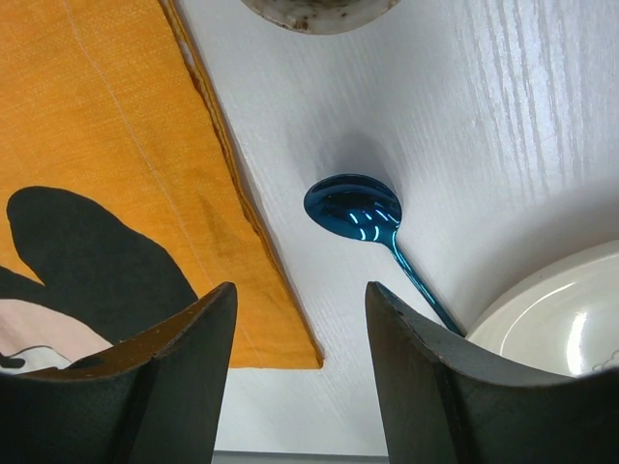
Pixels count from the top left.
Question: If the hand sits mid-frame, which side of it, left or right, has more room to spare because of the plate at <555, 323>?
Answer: left

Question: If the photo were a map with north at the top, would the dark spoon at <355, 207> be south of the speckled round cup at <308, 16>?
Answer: yes

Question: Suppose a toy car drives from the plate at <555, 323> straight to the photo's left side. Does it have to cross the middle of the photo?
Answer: yes

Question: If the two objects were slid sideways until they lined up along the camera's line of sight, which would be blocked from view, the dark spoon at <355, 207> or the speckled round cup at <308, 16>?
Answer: the dark spoon

